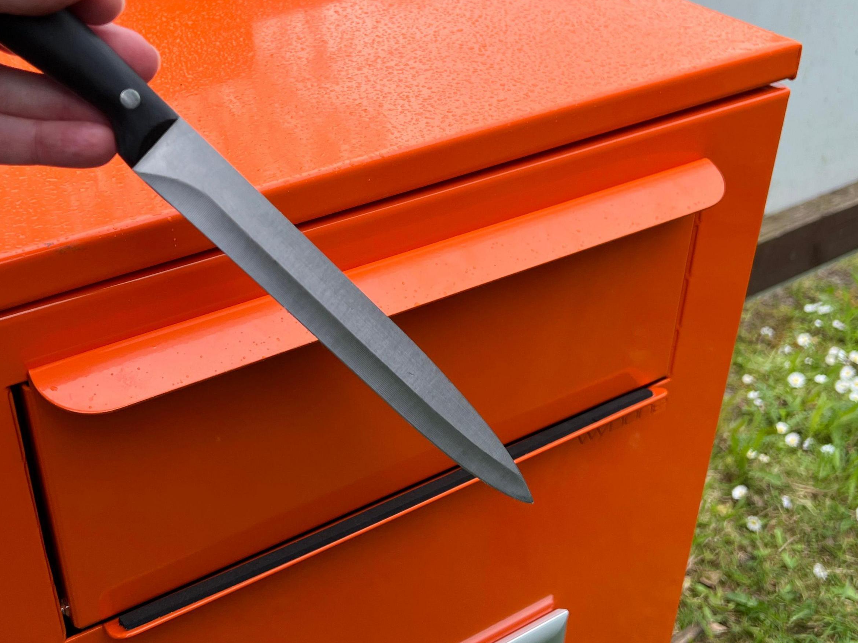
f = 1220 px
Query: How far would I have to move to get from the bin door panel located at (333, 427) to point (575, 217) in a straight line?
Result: 15.8cm
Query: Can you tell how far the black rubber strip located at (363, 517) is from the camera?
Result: 63.2cm
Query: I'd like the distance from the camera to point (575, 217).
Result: 60.8cm
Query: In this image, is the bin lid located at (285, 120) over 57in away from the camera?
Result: No
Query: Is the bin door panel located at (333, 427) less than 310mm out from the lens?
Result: No
